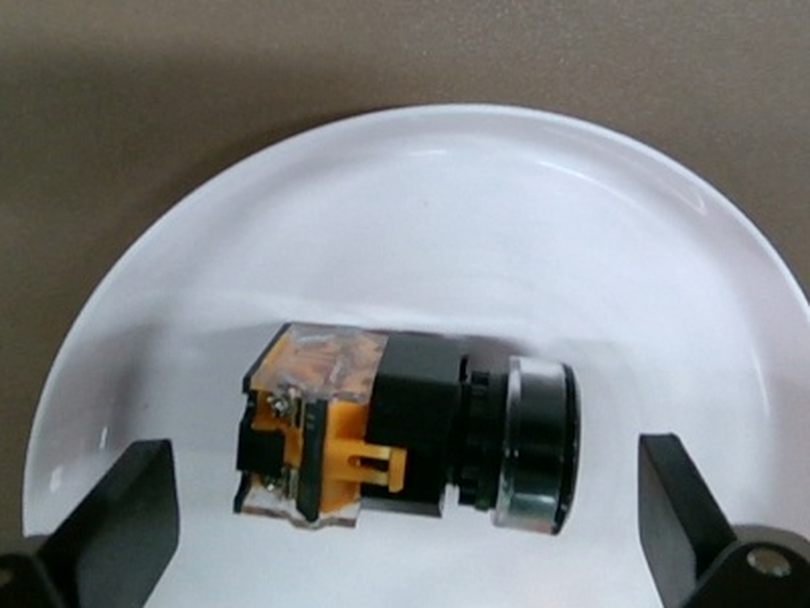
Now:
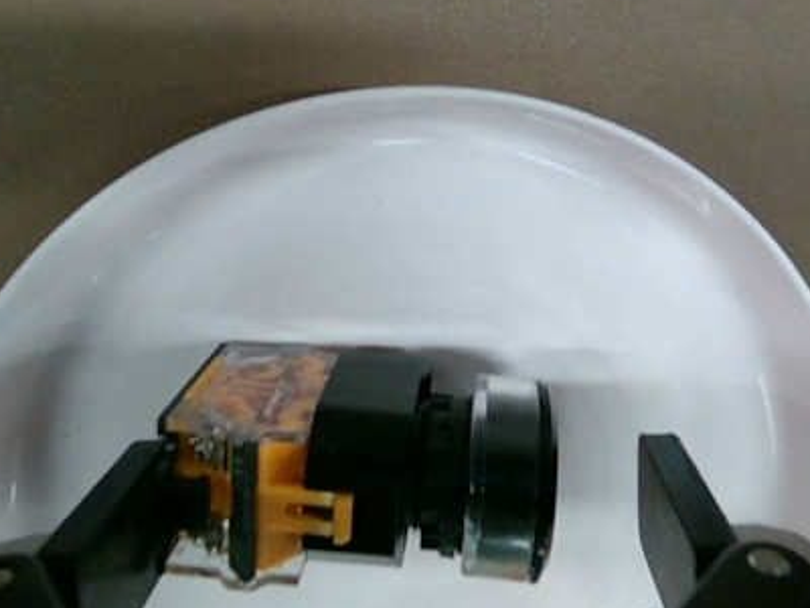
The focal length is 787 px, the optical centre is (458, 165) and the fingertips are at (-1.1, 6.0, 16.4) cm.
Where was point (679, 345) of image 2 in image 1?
[685, 336]
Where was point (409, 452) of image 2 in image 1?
[454, 417]
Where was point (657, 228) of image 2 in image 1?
[667, 232]
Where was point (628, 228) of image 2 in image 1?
[642, 232]
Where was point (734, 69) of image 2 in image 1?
[733, 94]
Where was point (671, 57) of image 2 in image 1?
[679, 83]
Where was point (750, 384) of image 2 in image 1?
[747, 371]
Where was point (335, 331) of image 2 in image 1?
[384, 316]
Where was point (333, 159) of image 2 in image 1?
[386, 166]
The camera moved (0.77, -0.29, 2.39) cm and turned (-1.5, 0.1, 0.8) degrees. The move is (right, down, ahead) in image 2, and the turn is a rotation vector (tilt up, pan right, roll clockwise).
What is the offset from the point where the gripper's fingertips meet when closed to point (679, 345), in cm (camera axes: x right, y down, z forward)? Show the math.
In image 1: (685, 336)
Lens distortion: small
Without the rotation = (685, 336) rotated by (1.5, -0.1, -0.8) degrees = (685, 311)
Parallax in y = 311 - 345 = -34 px
Pixels from centre = 311 - 165 = 146 px
Depth = (focal length × move down - pixels from centre × move ahead) / parallax = (787 × (-0.29) - 146 × 2.39) / (-34) = (-228.23 - 348.94) / (-34) = -577.17 / (-34) = 17.0 cm
Right of the camera = (x - centre x) × depth / focal length = (679 - 458) × 17.0 / 787 = 4.8 cm
Down from the camera = (y - centre y) × depth / focal length = (345 - 165) × 17.0 / 787 = 3.9 cm
From the fingertips = (right, down, depth) - fingertips = (4.8, 3.9, 17.0) - (-1.1, 6.0, 16.4) = (5.9, -2.1, 0.6) cm
If I closed now, would that point be between the fingertips? no
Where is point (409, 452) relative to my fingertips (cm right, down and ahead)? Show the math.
In image 1: (454, 417)
Lens distortion: small
Without the rotation = (454, 417) rotated by (1.5, -0.1, -0.8) degrees = (456, 395)
Parallax in y = 395 - 452 = -57 px
Pixels from centre = 395 - 165 = 230 px
Depth = (focal length × move down - pixels from centre × move ahead) / parallax = (787 × (-0.29) - 230 × 2.39) / (-57) = (-228.23 - 549.7) / (-57) = -777.93 / (-57) = 13.6 cm
Right of the camera = (x - centre x) × depth / focal length = (409 - 458) × 13.6 / 787 = -0.8 cm
Down from the camera = (y - centre y) × depth / focal length = (452 - 165) × 13.6 / 787 = 5.0 cm
From the fingertips = (right, down, depth) - fingertips = (-0.8, 5.0, 13.6) - (-1.1, 6.0, 16.4) = (0.3, -1.0, -2.8) cm
If I closed now, would that point be between the fingertips? maybe
